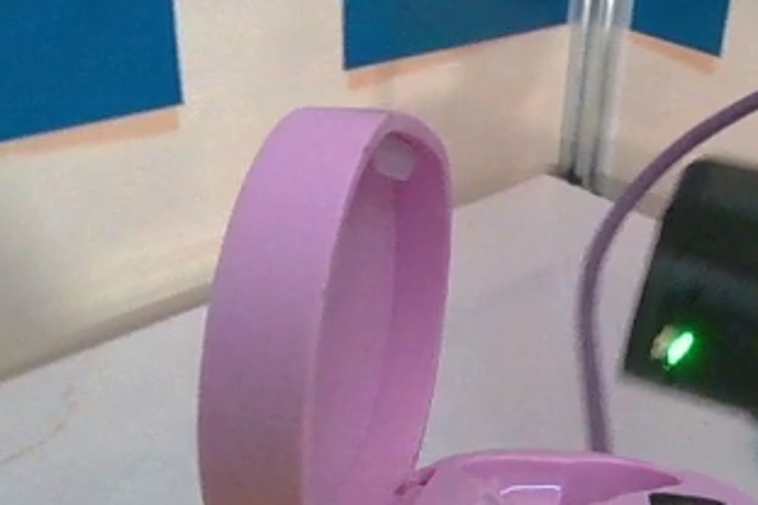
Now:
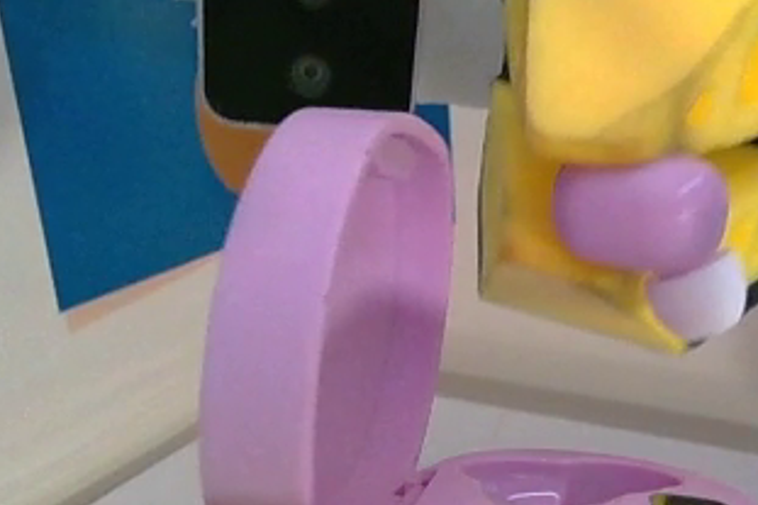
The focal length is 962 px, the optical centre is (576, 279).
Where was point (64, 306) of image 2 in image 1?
[348, 65]
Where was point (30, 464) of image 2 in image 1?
hidden
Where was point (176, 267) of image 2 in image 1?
[449, 48]
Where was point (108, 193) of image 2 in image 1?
out of view
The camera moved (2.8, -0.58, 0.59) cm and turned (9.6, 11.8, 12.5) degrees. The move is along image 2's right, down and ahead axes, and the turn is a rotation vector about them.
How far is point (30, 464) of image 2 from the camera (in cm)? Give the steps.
In image 1: hidden, so can't triangulate
Depth by eye ≈ 63.6 cm
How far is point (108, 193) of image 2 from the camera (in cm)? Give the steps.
In image 1: out of view, so can't triangulate
Depth by eye ≈ 67.0 cm
